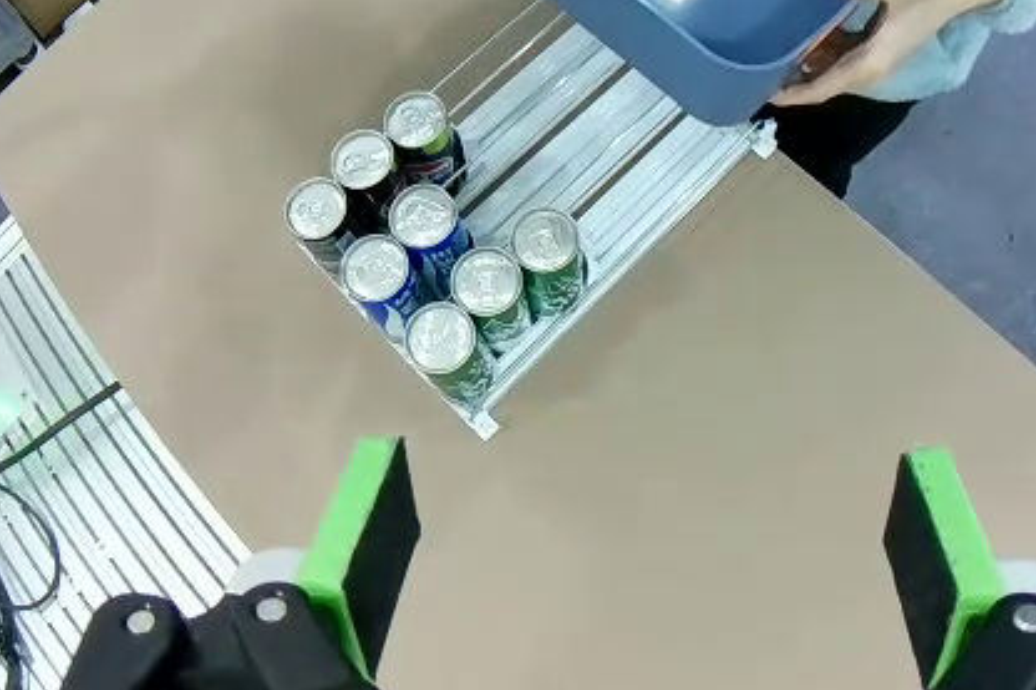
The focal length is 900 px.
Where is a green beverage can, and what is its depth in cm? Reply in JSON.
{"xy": [546, 245], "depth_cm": 64.5}
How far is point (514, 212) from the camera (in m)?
0.799
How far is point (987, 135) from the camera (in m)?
1.879
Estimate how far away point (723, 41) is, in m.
0.631
